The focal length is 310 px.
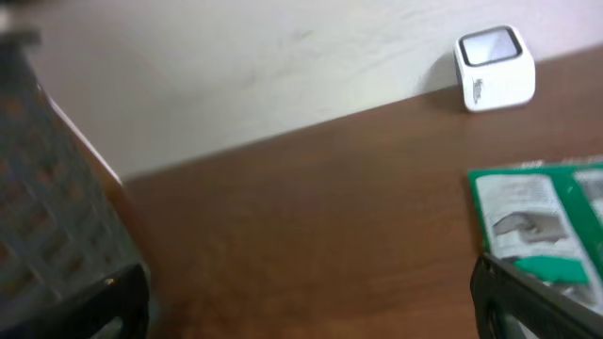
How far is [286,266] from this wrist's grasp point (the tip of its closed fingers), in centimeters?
24.5

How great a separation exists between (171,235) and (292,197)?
0.632ft

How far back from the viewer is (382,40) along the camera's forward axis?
539 mm

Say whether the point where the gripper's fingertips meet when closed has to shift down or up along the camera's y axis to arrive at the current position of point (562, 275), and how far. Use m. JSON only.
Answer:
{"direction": "down", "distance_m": 0.041}

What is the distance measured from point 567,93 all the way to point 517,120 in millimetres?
90

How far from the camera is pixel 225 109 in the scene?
61.8 cm

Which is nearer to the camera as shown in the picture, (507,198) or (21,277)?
(21,277)

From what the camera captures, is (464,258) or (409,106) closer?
(464,258)

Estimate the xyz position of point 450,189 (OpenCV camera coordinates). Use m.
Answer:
(0.167, 0.022, 0.344)

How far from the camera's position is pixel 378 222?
0.34m

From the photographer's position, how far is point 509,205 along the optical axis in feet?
0.91

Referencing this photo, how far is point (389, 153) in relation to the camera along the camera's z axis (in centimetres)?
44.7

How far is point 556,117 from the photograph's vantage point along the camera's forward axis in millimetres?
390

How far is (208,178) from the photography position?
0.58 metres

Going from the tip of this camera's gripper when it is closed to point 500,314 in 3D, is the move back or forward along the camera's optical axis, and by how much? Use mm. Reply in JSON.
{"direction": "back", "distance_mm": 21}

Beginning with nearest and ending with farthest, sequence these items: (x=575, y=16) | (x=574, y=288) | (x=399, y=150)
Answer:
(x=574, y=288) → (x=399, y=150) → (x=575, y=16)

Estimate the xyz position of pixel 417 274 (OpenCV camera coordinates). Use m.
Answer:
(0.102, 0.093, 0.270)

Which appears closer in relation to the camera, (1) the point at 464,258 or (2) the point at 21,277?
(2) the point at 21,277

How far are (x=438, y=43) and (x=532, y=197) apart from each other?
0.36 meters

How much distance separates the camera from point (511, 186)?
297 millimetres

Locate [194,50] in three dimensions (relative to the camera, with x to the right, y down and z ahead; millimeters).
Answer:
(-200, -222, 564)

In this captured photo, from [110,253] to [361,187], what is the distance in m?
0.29

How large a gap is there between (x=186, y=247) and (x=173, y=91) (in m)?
0.34

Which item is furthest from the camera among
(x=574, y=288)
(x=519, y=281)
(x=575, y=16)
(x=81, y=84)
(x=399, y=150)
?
(x=81, y=84)

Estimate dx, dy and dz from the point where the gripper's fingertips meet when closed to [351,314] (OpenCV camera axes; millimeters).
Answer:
(43, 90, 164)

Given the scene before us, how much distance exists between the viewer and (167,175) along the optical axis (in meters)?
0.66

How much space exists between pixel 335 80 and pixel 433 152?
247 millimetres
